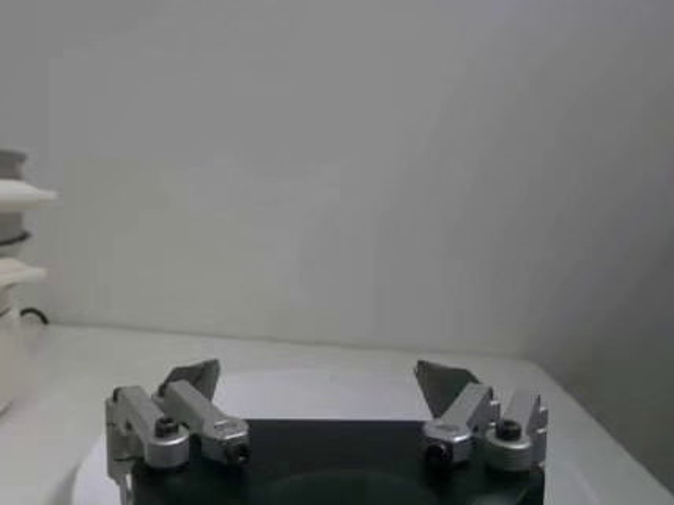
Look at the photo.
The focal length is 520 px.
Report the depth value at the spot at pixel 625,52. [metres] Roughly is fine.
0.59 m

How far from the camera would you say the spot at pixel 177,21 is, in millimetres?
615 mm

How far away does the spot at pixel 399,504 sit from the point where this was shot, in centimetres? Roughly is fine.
13 cm

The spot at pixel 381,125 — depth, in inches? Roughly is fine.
24 in

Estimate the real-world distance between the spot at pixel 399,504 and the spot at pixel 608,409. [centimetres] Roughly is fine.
64 cm

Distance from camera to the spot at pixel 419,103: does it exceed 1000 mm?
nope

